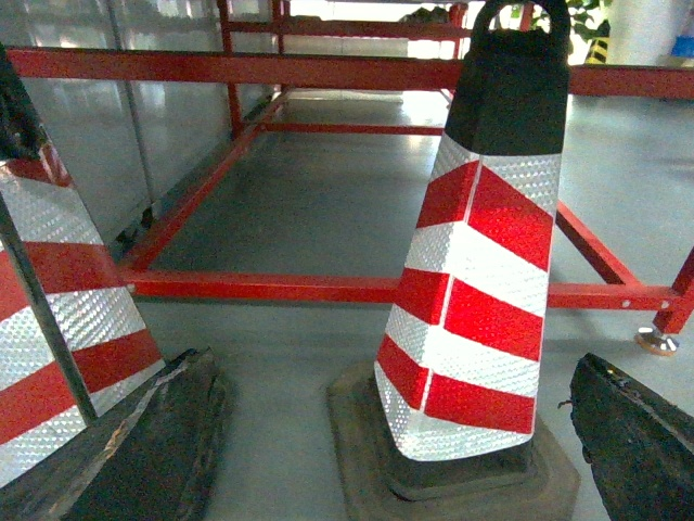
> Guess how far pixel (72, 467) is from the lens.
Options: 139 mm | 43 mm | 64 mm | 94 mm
64 mm
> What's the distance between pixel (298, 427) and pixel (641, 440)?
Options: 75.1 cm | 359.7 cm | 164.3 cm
75.1 cm
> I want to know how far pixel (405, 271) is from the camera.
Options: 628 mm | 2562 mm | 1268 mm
628 mm
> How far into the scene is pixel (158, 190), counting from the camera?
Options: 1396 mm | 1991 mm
1396 mm
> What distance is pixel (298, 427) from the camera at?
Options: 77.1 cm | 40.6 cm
77.1 cm
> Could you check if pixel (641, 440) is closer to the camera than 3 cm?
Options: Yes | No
No
